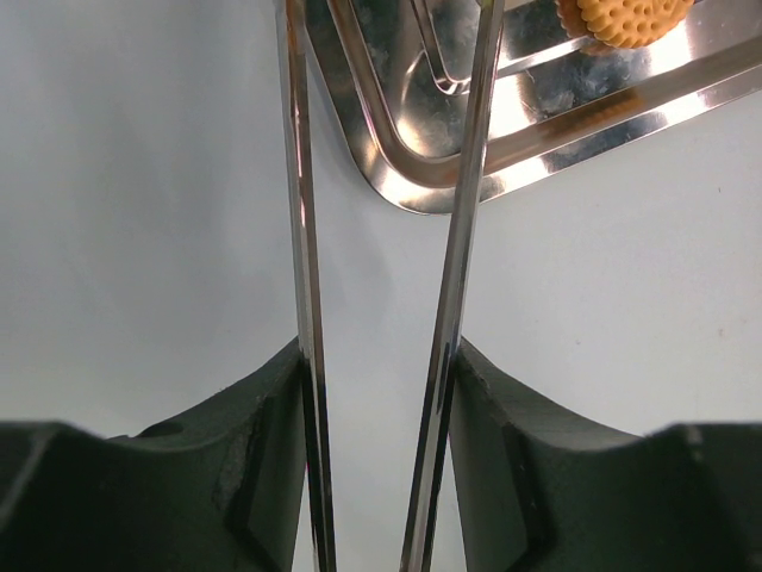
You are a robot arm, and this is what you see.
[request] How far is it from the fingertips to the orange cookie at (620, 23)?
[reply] ~0.15 metres
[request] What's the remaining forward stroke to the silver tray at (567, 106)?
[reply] ~0.10 metres
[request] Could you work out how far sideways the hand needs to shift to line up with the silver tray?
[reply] 0.08 metres to the right
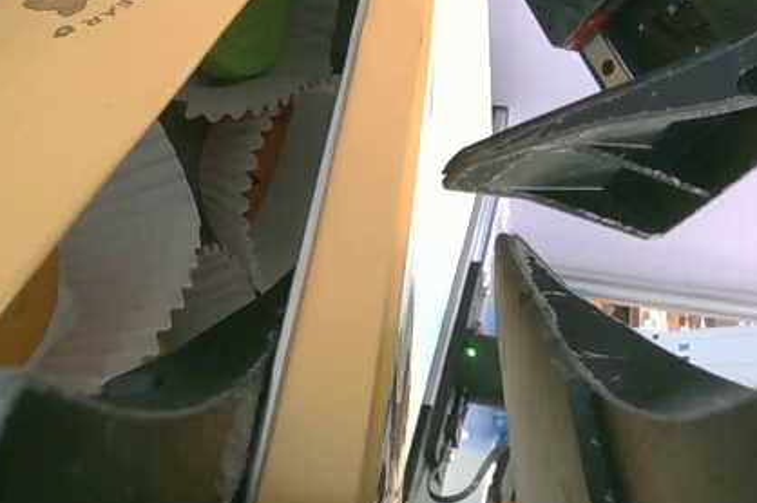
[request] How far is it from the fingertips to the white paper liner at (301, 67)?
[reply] ~0.09 metres
